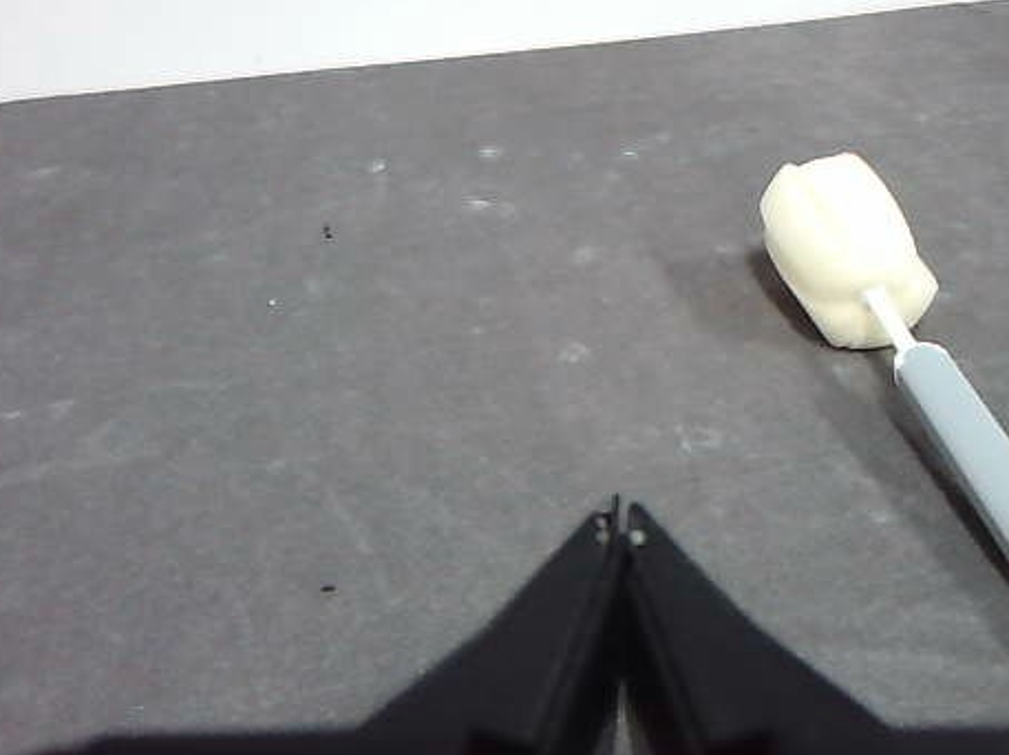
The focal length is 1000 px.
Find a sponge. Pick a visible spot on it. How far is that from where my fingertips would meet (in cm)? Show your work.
Where the fingertips would meet: at (619, 537), depth ≈ 13.3 cm
Sponge: at (840, 243), depth ≈ 37.8 cm
Ahead = object depth − fingertip depth = 37.8 − 13.3 = 24.5 cm
Right of the fingertips ≈ 8.3 cm
Down from the fingertips ≈ -6.1 cm
Straight-line distance = √(ahead² + right² + down²) = √(24.5² + 8.3² + (-6.1)²) = 26.6 cm
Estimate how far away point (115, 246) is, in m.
0.487
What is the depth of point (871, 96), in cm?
63.6
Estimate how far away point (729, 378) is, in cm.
37.8
